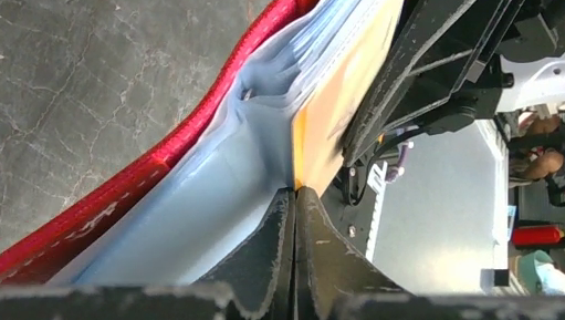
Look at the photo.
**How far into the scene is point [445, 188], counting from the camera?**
By my estimate, point [445, 188] is 67.0 cm from the camera.

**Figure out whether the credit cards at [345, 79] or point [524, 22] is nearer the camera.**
Comparing point [524, 22] and the credit cards at [345, 79], the smaller distance from the camera belongs to the credit cards at [345, 79].

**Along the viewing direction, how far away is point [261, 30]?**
Point [261, 30] appears at a camera distance of 11.5 cm.

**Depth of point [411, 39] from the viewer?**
The camera is separated from point [411, 39] by 15.6 cm.

